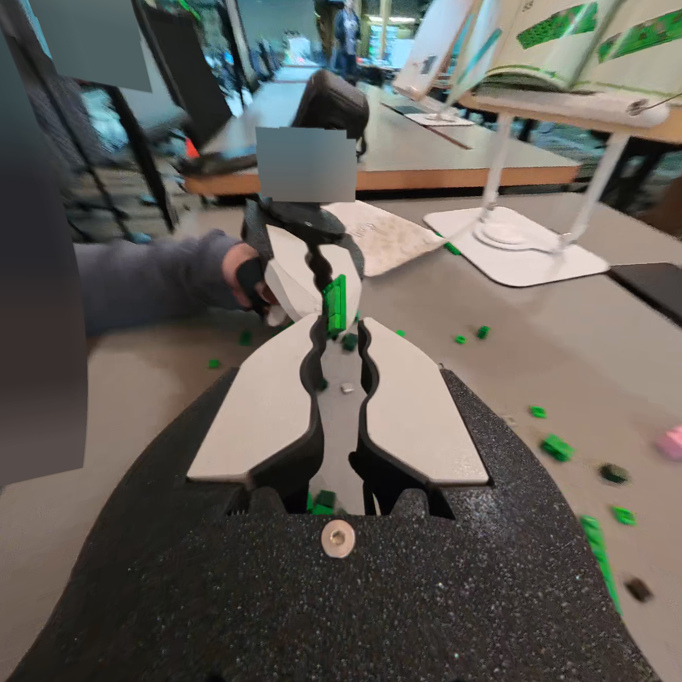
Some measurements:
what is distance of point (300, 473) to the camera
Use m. 0.07 m or so.
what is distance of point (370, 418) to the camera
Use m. 0.08 m or so.
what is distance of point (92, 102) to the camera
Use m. 3.59 m or so.
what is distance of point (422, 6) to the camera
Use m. 4.83 m or so.
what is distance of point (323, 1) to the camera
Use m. 4.71 m or so.
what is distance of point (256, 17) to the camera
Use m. 4.44 m or so.
